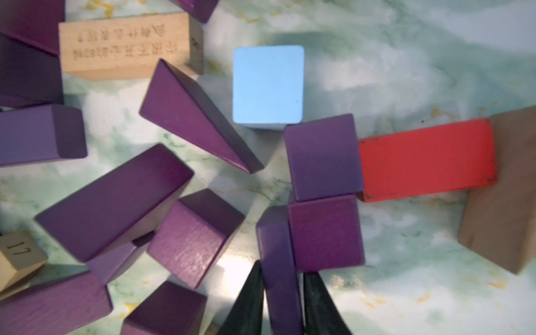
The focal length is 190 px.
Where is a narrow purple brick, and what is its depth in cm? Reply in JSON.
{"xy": [274, 240], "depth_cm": 7.9}
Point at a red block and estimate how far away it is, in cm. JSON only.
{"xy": [442, 158], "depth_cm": 9.1}
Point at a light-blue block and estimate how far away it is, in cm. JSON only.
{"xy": [268, 67], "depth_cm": 8.0}
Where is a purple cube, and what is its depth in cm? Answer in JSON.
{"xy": [201, 222], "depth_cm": 8.5}
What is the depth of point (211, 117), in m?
0.09
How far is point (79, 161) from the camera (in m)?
0.12
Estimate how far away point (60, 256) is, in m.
0.12
